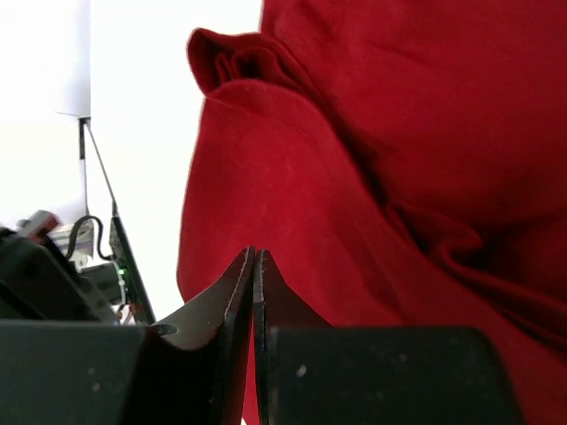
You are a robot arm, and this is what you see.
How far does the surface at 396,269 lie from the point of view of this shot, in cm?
11.3 cm

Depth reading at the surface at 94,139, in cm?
65.6 cm

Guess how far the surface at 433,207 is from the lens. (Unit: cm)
11.4 cm

